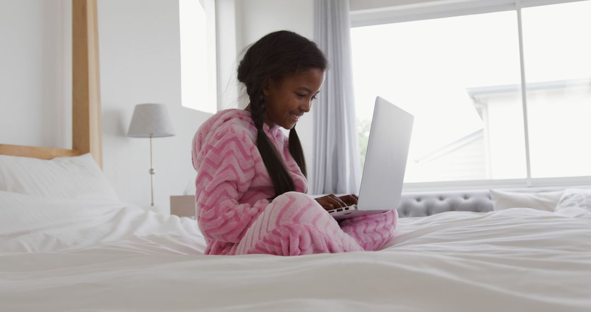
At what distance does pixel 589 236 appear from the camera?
3.05 feet

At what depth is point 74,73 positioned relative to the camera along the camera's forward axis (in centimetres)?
235

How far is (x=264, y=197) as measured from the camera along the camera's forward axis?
130 cm

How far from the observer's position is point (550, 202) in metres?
3.29

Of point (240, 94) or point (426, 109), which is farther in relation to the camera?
point (426, 109)

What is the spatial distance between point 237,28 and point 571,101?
2949mm

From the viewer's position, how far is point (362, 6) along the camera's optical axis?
4566 millimetres

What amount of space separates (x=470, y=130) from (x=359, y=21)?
139 cm

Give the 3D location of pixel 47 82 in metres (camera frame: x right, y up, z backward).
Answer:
(-1.08, 0.32, -2.27)

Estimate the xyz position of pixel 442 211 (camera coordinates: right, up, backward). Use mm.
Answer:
(1058, -400, -3730)

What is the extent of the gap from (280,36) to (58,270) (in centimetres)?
84

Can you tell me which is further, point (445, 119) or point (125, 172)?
point (445, 119)

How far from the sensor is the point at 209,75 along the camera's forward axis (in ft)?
15.0

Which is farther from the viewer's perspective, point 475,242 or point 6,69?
point 6,69

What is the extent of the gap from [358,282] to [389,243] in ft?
2.28

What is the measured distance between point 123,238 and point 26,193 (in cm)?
38

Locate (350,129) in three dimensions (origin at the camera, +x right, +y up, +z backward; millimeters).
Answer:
(470, 227, -4430)

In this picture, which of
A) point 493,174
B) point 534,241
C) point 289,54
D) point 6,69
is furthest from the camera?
point 493,174

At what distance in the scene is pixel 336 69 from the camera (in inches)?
175

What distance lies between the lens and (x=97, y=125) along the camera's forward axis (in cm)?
242

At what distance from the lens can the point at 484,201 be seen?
149 inches

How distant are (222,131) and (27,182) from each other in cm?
89

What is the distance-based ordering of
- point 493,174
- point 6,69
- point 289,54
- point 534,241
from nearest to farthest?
point 534,241, point 289,54, point 6,69, point 493,174
